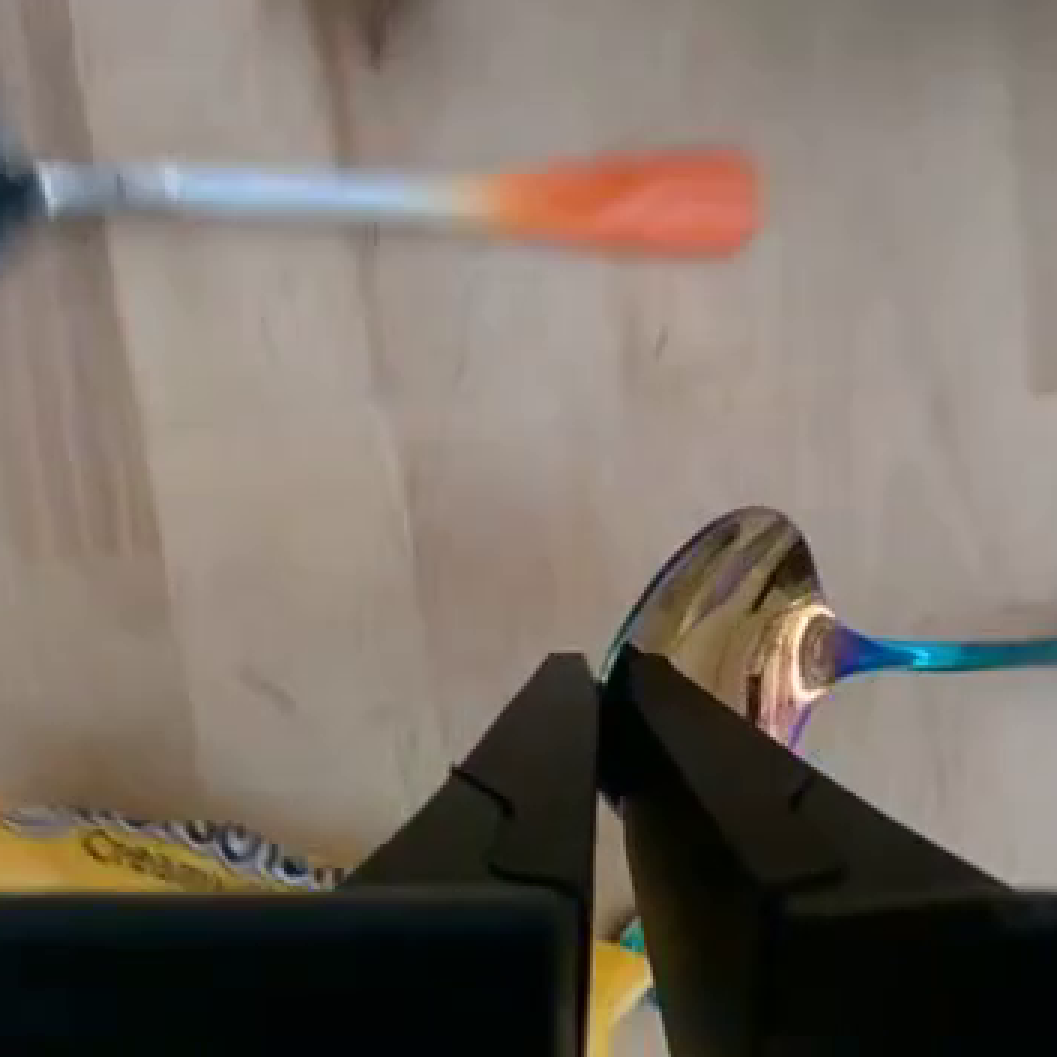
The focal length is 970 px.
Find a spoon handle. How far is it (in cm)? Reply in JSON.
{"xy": [663, 202], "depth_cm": 19.5}
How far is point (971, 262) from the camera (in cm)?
20.8
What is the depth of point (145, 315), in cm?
18.1
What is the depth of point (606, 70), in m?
0.193
